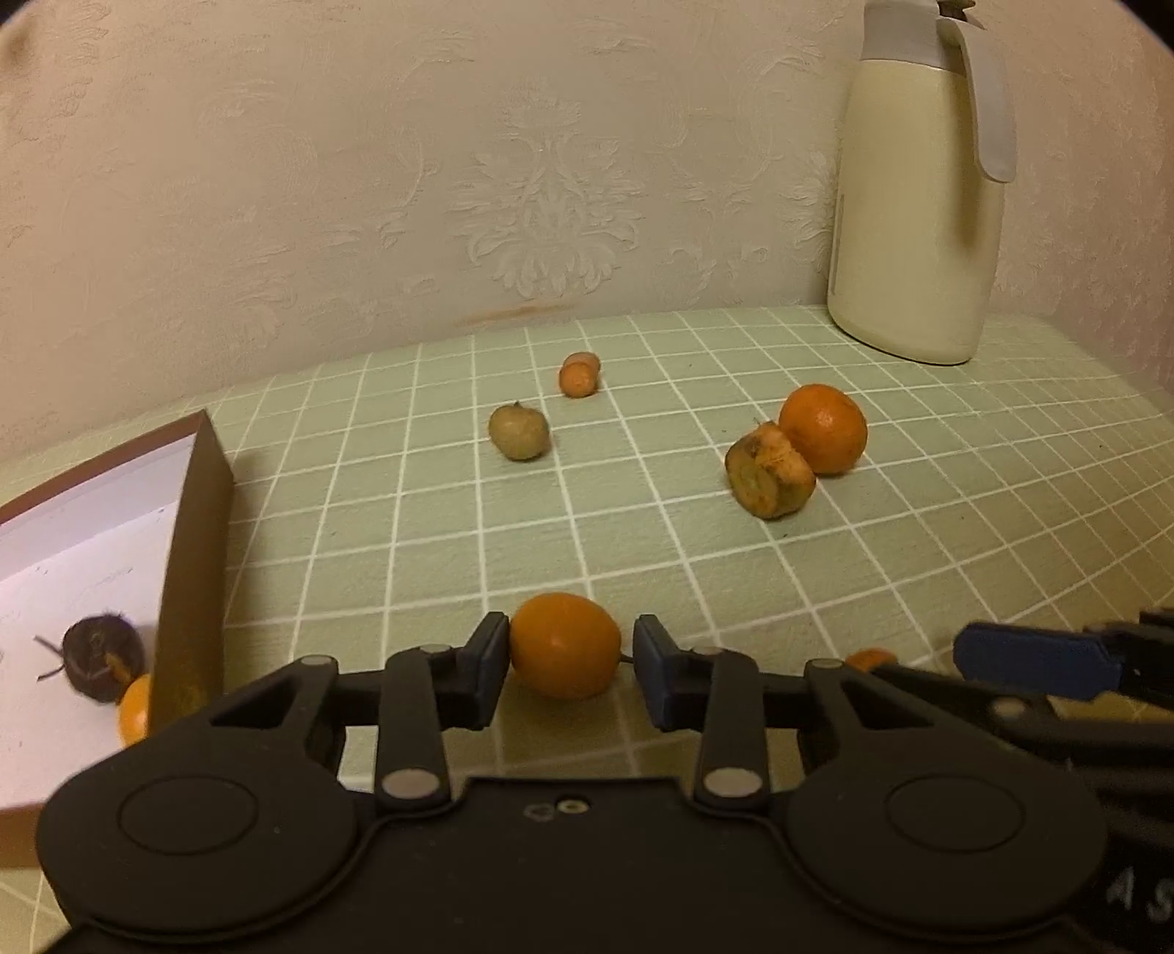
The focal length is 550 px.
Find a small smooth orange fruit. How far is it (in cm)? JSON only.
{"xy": [565, 646], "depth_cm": 13.7}
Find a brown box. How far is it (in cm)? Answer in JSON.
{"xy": [191, 573], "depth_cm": 16.6}
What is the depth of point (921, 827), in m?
0.045
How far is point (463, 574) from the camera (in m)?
0.202
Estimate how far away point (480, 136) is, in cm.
31.2
